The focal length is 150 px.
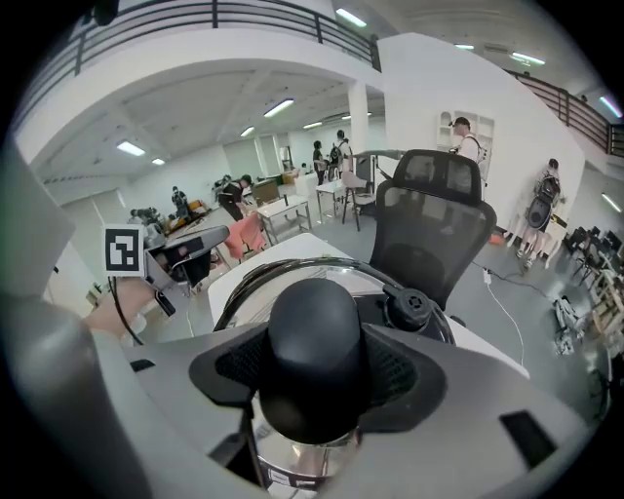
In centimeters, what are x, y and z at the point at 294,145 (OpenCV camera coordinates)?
(-90.8, -433.7, 524.7)

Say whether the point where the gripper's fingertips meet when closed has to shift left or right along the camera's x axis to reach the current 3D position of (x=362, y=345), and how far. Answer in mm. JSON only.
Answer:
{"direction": "right", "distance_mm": 39}

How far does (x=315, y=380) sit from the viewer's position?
7.5 centimetres

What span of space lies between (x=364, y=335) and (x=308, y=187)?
4604mm

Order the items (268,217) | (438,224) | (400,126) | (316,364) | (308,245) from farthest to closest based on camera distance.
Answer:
(400,126) → (268,217) → (308,245) → (438,224) → (316,364)

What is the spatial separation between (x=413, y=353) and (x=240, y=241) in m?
2.164

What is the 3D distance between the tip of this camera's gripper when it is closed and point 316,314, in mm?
18

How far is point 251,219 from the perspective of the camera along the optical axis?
191.7 cm

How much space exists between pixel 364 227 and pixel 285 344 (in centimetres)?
231.5

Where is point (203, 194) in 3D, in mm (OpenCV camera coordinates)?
(-4203, -2112, 4456)

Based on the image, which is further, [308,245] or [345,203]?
[345,203]

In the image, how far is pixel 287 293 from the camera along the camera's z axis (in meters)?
0.104

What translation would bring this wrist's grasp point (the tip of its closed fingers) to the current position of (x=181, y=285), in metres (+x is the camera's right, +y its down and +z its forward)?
(-0.192, -0.004, 0.063)

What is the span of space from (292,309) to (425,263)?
0.718 metres

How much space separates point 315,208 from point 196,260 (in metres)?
3.171

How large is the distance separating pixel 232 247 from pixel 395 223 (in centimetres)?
200.0

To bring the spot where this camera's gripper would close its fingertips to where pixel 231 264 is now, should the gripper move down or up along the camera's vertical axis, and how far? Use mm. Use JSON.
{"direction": "down", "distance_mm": 155}

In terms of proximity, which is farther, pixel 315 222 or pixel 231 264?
pixel 315 222

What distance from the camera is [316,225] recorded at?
2.553m

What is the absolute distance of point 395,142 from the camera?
8.059 feet

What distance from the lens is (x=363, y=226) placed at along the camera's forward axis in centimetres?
226.2

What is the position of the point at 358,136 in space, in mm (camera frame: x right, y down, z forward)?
(752, -2098, 2248)

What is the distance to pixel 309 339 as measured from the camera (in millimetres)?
85

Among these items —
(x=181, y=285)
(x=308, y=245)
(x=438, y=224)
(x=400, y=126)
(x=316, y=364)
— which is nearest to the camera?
(x=316, y=364)

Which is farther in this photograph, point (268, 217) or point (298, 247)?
point (268, 217)

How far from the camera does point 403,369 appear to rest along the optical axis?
5.8cm

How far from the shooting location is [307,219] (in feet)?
7.922
